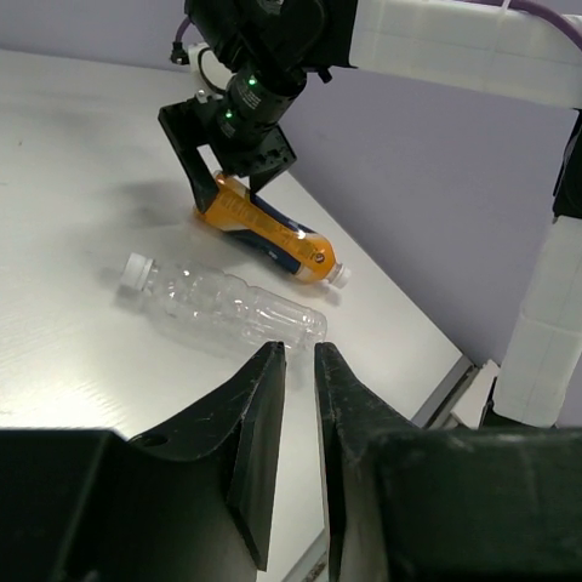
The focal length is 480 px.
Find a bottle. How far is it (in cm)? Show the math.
Pixel: (211, 300)
Endpoints: (123, 270), (321, 340)
Size in pixels = √((321 - 123)² + (340 - 270)²) = 210 px
Physical size ≈ 23.0 cm
Depth = focal length · physical size / size in pixels = 480 · 23.0 / 210 = 52.6 cm
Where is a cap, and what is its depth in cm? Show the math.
Pixel: (138, 266)
Endpoints: (130, 287), (141, 256)
Size in pixels = √((141 - 130)² + (287 - 256)²) = 33 px
Physical size ≈ 3.1 cm
Depth = focal length · physical size / size in pixels = 480 · 3.1 / 33 = 45.1 cm
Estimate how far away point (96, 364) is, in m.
0.40
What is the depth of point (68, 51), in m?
0.69
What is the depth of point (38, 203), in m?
0.48
